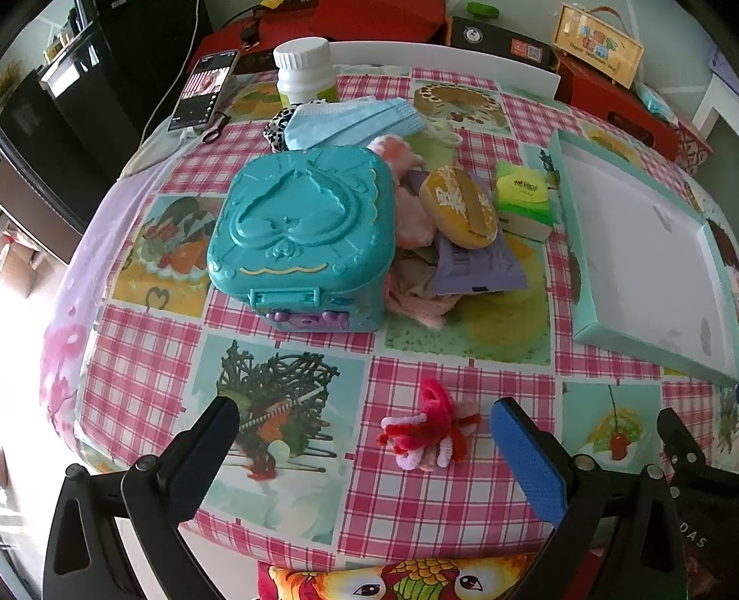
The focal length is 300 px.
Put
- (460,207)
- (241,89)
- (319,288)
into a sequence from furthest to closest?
(241,89)
(460,207)
(319,288)

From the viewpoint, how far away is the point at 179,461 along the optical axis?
60mm

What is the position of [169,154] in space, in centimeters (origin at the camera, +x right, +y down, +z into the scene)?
(-25.5, -19.2, 28.7)

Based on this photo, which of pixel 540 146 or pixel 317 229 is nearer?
pixel 317 229

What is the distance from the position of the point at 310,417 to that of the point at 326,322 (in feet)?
0.194

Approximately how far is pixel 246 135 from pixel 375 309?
0.279 meters

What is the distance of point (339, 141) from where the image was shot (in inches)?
6.86

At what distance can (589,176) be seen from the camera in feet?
0.788

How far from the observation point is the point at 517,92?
31.6cm

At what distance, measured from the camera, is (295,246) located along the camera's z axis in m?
0.110

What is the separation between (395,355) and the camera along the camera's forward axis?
178 millimetres

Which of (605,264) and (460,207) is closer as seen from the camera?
(460,207)

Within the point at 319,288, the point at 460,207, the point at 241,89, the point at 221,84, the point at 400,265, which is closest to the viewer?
the point at 319,288

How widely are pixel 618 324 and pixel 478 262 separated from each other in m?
0.139

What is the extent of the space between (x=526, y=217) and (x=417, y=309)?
0.111 meters

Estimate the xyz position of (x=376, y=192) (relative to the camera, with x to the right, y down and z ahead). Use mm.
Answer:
(3, -45, 119)

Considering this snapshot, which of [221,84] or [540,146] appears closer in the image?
[540,146]

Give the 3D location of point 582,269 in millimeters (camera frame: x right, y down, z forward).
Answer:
(145, -23, 164)

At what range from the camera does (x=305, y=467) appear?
0.147 meters

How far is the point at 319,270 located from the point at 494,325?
127 mm

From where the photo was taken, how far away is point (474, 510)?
129 mm

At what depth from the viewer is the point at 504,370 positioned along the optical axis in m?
0.169

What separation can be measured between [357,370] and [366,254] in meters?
0.089
